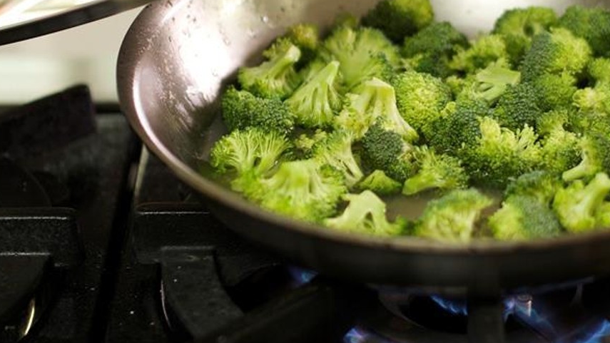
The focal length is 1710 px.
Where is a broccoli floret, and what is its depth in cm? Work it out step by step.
Position in the image: (297, 190)
Edge pixels: (240, 188), (345, 190)
Apparent size = √((345 − 240)² + (190 − 188)²) = 105 px
True size ≈ 3.9 cm
Distance from the camera = focal length × true size ÷ apparent size = 1710 × 3.9 ÷ 105 = 63.5 cm
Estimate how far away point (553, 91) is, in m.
0.695
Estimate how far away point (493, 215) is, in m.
0.620
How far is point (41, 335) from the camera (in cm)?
60.0
